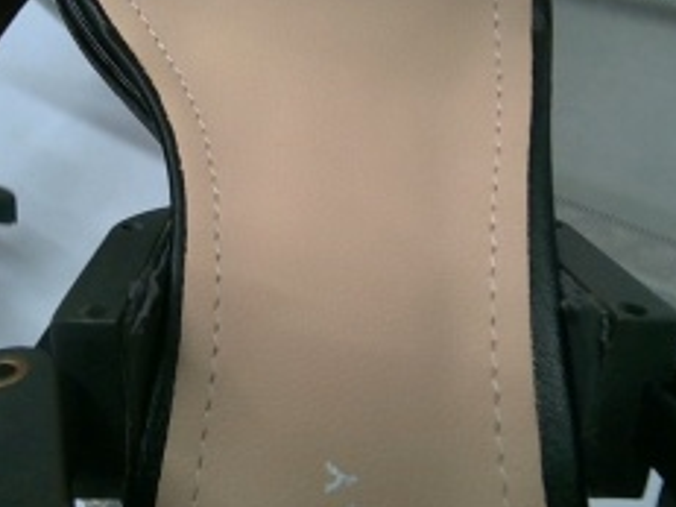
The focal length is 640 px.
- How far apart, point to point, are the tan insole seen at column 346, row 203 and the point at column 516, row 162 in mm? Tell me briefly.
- Just about 21mm.
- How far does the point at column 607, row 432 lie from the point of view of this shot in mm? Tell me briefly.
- About 76mm from the camera.
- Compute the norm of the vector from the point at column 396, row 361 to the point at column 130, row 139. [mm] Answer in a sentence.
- My estimate is 407mm.
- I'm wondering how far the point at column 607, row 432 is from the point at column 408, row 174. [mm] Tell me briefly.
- Straight line: 37mm.
